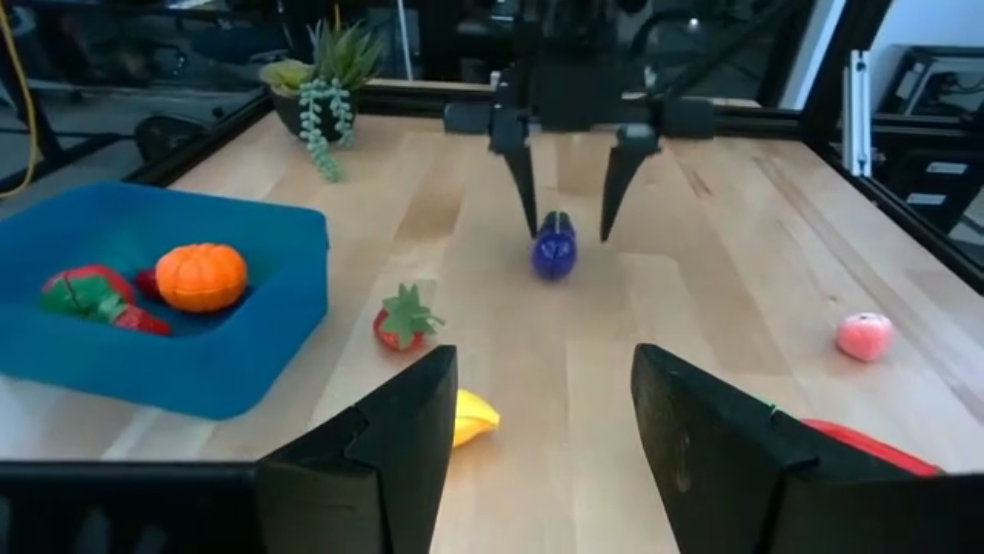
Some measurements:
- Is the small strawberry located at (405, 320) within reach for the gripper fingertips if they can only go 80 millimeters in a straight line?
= No
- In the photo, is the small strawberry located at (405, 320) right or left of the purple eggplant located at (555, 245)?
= left
